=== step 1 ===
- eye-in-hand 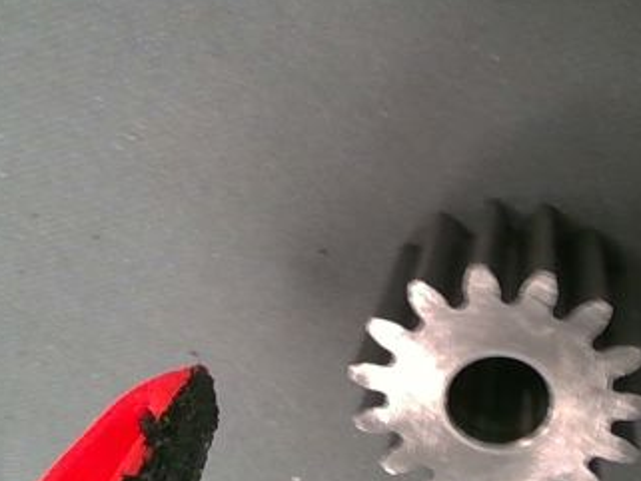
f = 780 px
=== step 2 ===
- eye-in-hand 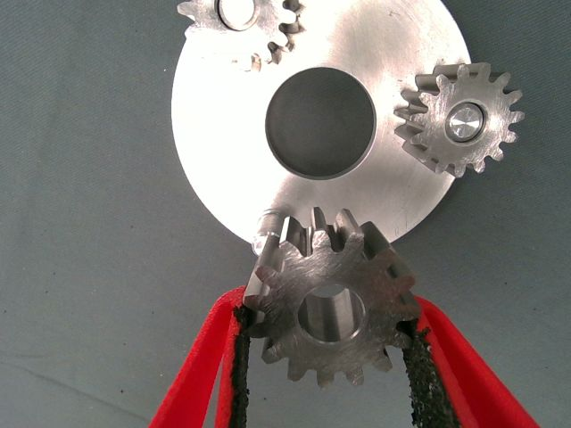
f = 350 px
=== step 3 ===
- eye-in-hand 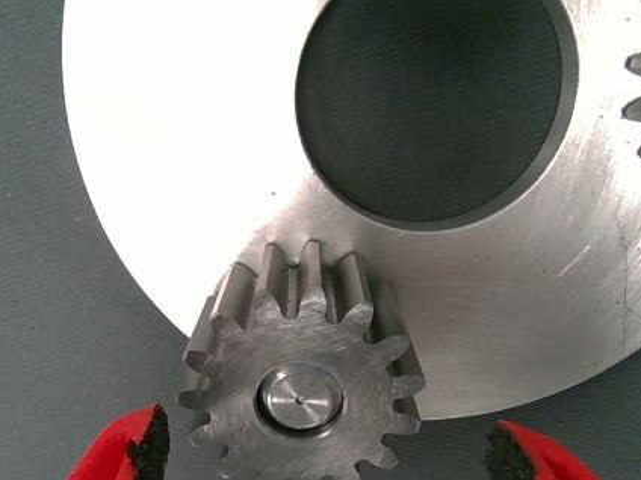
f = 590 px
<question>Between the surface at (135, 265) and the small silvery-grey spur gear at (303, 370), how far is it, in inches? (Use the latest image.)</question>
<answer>My estimate is 1.7 inches.</answer>
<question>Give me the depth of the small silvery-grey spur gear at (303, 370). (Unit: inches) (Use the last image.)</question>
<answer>The small silvery-grey spur gear at (303, 370) sits about 3.8 inches away.</answer>
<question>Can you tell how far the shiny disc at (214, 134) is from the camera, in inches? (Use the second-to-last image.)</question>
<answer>About 6.2 inches from the camera.</answer>
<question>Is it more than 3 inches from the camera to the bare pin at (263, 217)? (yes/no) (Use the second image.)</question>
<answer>Yes</answer>
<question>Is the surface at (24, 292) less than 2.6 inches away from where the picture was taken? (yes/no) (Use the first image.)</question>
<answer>No</answer>
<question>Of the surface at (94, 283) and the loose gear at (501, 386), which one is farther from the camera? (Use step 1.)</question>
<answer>The surface at (94, 283) lies farther out.</answer>
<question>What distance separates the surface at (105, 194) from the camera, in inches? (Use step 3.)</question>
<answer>Around 4.4 inches.</answer>
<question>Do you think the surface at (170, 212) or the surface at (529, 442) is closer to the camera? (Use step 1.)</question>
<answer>Should be the surface at (529, 442).</answer>
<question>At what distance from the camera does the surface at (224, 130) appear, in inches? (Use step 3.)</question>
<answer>About 4.3 inches.</answer>
